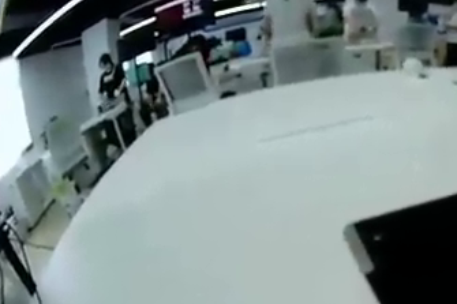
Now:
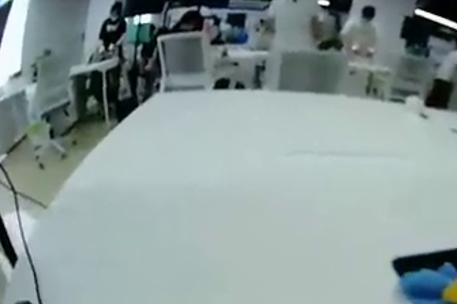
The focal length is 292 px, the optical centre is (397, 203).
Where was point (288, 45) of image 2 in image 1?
[284, 43]
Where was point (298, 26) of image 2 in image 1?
[294, 24]
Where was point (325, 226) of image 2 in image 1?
[283, 202]
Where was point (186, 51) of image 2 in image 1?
[183, 74]
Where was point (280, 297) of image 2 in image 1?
[219, 283]
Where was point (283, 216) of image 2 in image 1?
[243, 200]
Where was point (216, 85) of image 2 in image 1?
[220, 98]
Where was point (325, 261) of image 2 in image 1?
[273, 237]
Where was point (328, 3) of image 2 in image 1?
out of view
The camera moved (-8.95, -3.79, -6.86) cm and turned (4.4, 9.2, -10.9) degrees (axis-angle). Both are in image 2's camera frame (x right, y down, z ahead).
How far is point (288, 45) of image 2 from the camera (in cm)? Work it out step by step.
In image 1: (284, 43)
Lens distortion: too large to triangulate
Depth by eye ~ 204.0 cm
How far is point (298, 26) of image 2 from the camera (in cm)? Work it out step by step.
In image 1: (294, 24)
Lens distortion: too large to triangulate
Depth by eye ~ 197.8 cm
